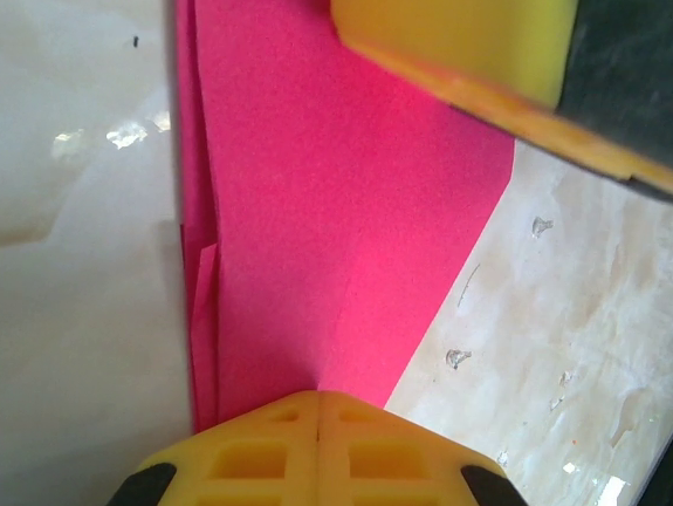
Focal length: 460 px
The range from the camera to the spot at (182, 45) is 65 millimetres.
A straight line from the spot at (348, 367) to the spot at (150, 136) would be 61 millimetres long.
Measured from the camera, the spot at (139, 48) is 62 millimetres away.
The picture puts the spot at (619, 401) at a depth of 237 millimetres.
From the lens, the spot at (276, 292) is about 83 millimetres away.
